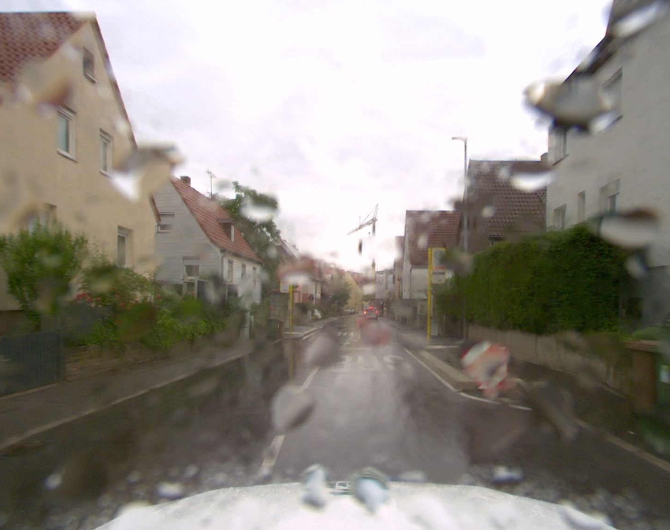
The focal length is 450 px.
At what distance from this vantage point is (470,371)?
8034 millimetres

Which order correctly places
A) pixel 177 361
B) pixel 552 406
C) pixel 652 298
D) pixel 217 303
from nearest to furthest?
pixel 552 406 < pixel 652 298 < pixel 177 361 < pixel 217 303

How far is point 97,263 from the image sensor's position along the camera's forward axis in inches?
455

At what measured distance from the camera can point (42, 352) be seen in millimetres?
8503

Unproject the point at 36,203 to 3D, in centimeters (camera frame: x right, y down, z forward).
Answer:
(-734, -143, 1140)

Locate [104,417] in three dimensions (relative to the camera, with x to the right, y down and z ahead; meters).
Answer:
(-5.24, 3.46, 10.06)

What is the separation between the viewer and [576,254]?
8.95 m

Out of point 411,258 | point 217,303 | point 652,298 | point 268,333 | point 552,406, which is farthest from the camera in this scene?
point 411,258

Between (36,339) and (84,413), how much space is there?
2.50 m

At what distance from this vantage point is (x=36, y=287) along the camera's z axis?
9.68m

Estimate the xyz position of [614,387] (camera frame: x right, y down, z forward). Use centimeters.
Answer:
(476, 207, 744)

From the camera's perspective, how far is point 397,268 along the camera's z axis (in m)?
53.8

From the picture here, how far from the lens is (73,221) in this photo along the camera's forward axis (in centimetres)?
1254

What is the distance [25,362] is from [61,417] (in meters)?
2.28

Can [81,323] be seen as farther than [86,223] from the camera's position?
No

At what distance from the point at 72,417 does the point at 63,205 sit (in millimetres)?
7658

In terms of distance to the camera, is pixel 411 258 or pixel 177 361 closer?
pixel 177 361

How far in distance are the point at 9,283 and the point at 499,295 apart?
41.0ft

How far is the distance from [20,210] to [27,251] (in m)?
1.61

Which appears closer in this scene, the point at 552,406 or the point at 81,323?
the point at 552,406

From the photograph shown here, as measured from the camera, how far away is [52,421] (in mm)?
6088

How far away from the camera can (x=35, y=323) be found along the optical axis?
944cm

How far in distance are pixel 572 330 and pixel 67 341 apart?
34.1ft
